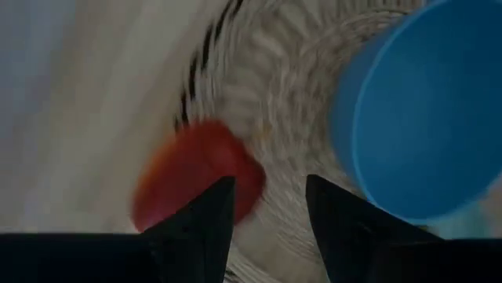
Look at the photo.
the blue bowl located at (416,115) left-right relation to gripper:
Right
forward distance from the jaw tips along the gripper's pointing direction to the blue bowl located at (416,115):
11.6 cm
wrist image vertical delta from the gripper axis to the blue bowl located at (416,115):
Up: 0.4 cm
